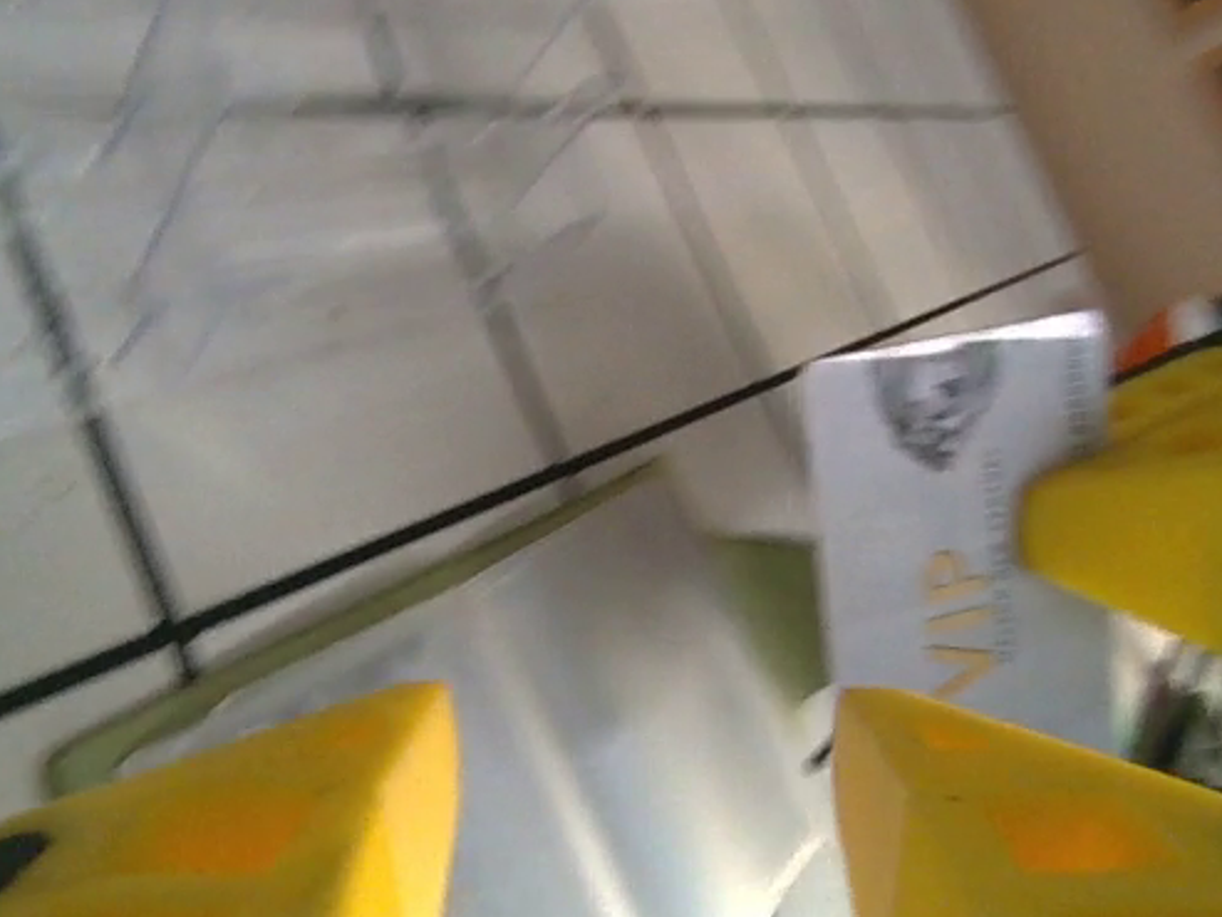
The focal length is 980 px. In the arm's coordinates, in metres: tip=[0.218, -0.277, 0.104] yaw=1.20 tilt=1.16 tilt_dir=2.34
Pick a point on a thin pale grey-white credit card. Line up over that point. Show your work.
Thin pale grey-white credit card: at (943, 496)
Where the gripper would land: (205, 816)
Offset right in the picture ≈ 0.070 m
Offset up in the picture ≈ 0.046 m
Picture right, in the arm's axes = (cos(yaw), sin(yaw)) = (cos(1.20), sin(1.20)) = (0.362, 0.932)
Picture up, in the arm's axes = (-sin(yaw), cos(yaw)) = (-0.932, 0.362)
Move = offset right · picture right + offset up · picture up = 0.070 · (0.362, 0.932) + 0.046 · (-0.932, 0.362) = (-0.018, 0.082) m
New position = tip + move = (0.218, -0.277) + (-0.018, 0.082) = (0.200, -0.195) m
Length of the move = √((-0.018)² + 0.082²) = 0.084 m
Already lined up (within 0.02 m)? 0.084 ≥ 0.02, so no
